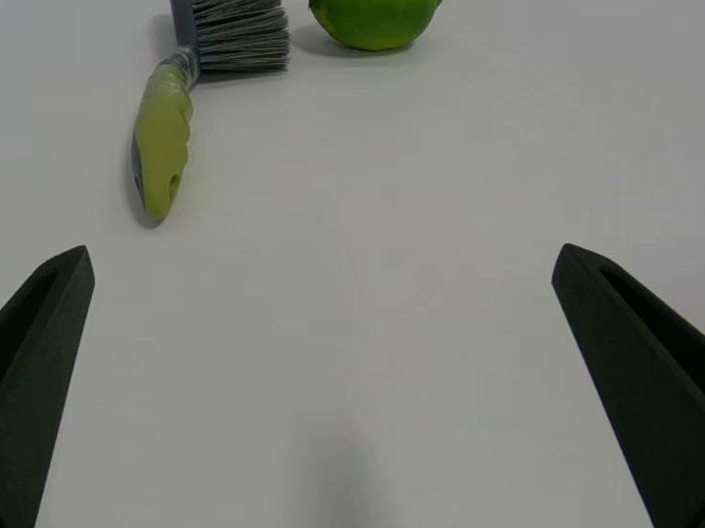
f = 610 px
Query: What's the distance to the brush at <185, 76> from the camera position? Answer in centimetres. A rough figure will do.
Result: 37 centimeters
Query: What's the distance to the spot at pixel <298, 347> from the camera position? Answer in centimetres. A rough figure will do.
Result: 24 centimeters
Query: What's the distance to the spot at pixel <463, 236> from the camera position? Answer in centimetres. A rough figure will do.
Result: 29 centimeters
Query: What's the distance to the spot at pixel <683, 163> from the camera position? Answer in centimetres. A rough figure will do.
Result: 34 centimeters
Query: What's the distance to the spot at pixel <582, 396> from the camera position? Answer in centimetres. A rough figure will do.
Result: 22 centimeters
